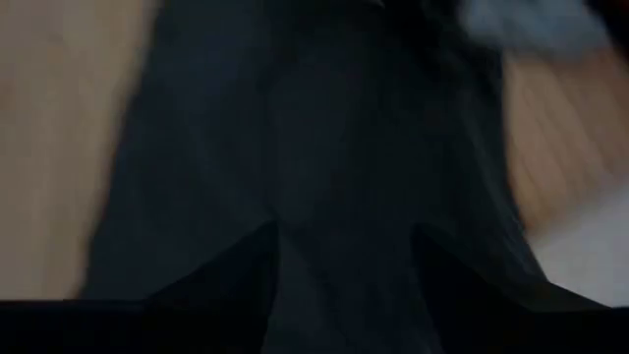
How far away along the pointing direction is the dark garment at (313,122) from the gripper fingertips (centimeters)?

18.6 centimeters.

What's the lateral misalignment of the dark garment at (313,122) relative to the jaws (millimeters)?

Left 15 millimeters.

